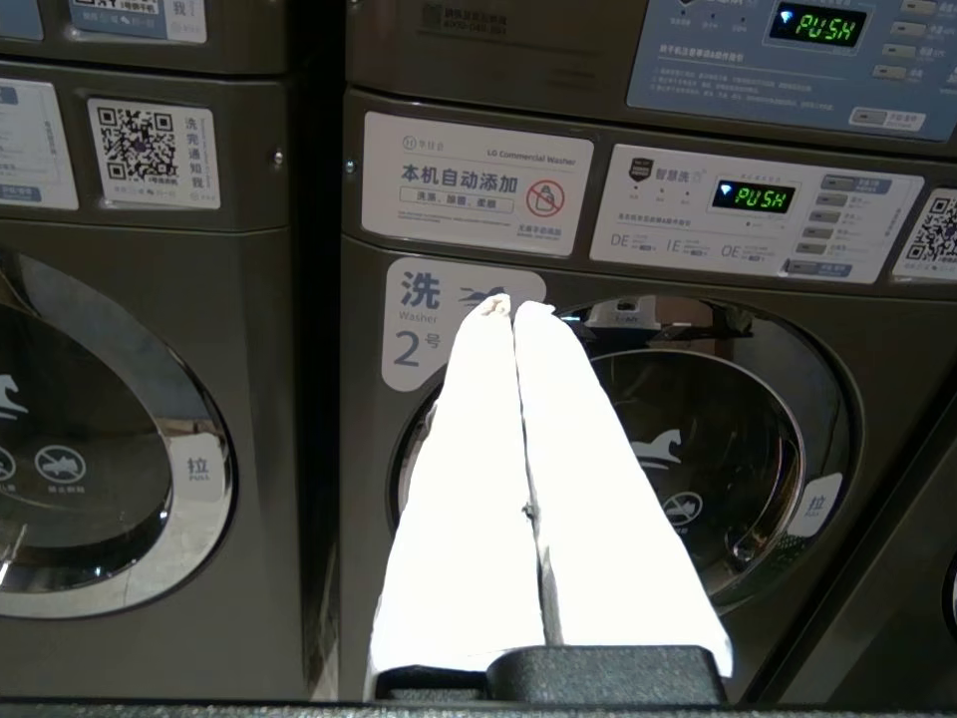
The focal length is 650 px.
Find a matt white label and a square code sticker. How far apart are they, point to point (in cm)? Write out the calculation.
Matt white label: pixel (472, 185), depth ≈ 56.7 cm
Square code sticker: pixel (153, 138), depth ≈ 54.9 cm
Difference across the image ≈ 27.3 cm
Depth difference = 56.7 - 54.9 = 1.8 cm
Straight-line distance = sqrt(difference across the image^2 + depth difference^2) = sqrt(27.3^2 + 1.8^2) = 27.4 cm
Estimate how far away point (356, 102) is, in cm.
54.9
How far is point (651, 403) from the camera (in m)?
0.720
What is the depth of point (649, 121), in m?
0.533
